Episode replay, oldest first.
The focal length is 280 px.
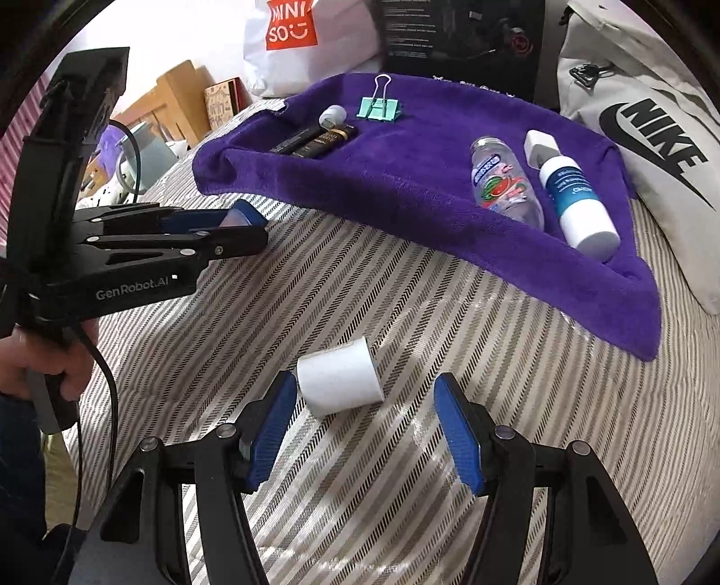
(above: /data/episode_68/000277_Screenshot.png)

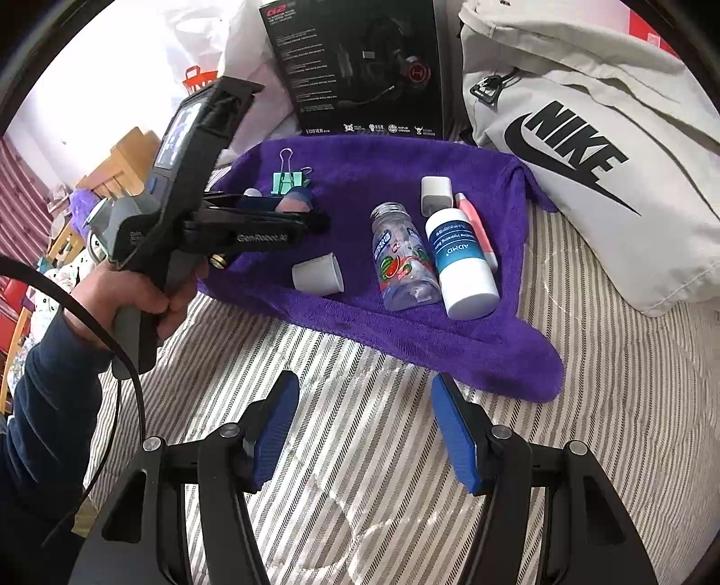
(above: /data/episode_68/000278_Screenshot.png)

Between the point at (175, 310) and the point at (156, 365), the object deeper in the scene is the point at (156, 365).
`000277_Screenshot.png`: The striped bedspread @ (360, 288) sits 153 mm from the camera.
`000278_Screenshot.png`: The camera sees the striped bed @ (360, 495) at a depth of 140 mm.
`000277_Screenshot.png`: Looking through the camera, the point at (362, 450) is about 114 mm away.
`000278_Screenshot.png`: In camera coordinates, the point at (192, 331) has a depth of 225 mm.
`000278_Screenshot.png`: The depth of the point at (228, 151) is 337 mm.
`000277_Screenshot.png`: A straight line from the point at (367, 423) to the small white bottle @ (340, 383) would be 30 mm long.
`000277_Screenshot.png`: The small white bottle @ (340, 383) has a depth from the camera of 105 mm.
